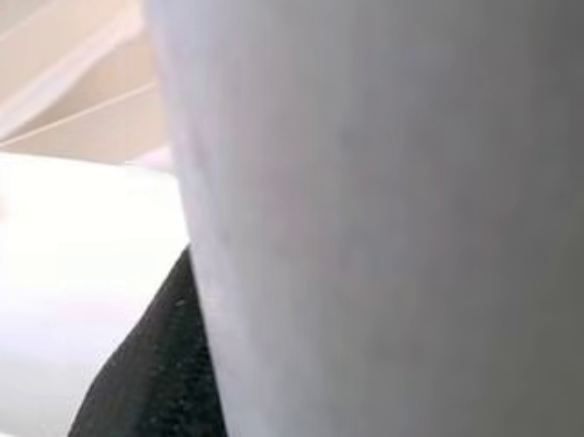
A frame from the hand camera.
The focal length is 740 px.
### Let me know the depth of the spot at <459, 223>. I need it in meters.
approximately 0.049 m

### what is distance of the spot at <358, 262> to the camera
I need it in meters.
approximately 0.053 m

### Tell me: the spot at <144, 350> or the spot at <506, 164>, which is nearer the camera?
the spot at <506, 164>

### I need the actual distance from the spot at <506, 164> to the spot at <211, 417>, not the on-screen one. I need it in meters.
approximately 0.035 m

